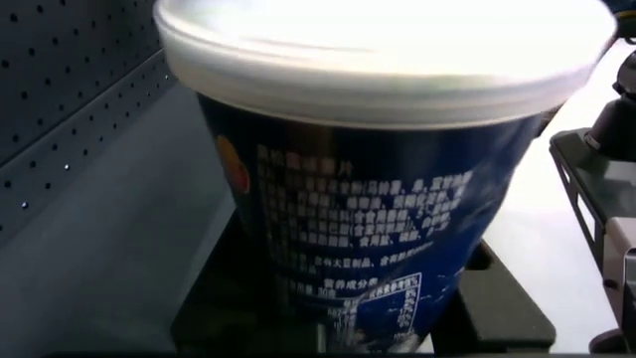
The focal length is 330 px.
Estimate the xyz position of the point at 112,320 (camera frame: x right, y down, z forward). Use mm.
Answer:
(-140, 93, 224)

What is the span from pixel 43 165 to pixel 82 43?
12.4 cm

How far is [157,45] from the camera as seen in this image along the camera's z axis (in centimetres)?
42.9

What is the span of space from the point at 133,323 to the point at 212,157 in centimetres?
17.5

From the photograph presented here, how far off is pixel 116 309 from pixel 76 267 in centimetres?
5.6

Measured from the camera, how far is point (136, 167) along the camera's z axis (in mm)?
334

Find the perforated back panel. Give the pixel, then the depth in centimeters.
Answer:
[60, 81], 29.7 centimeters

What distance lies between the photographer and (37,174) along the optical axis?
282mm

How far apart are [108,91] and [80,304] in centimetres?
23.1

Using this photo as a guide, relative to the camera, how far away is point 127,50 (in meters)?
0.376

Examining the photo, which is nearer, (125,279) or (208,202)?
(125,279)

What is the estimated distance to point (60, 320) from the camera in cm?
22.4

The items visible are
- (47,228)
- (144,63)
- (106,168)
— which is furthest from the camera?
(144,63)

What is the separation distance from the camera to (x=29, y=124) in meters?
0.274

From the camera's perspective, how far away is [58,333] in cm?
21.8

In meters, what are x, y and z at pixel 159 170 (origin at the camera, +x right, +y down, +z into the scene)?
(-0.159, -0.015, 0.330)

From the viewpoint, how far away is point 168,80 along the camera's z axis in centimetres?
45.8

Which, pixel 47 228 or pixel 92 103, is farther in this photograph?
pixel 92 103
